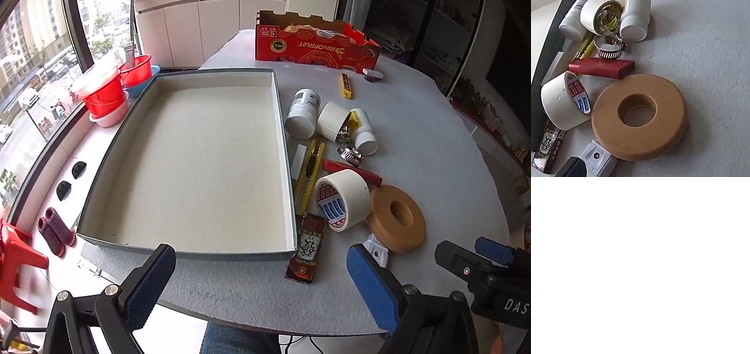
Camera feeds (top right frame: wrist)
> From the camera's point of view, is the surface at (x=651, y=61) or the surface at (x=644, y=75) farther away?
I'd go with the surface at (x=651, y=61).
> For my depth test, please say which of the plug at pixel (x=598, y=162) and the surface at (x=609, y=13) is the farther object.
The surface at (x=609, y=13) sits farther back.
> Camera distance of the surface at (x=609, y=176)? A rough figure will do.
It's 18cm away.
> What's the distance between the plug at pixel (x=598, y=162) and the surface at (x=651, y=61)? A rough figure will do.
They're about 12cm apart.
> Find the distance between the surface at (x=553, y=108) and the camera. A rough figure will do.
I'd say 18cm.
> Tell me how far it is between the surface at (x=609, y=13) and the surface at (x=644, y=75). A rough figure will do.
Around 10cm, point to point.
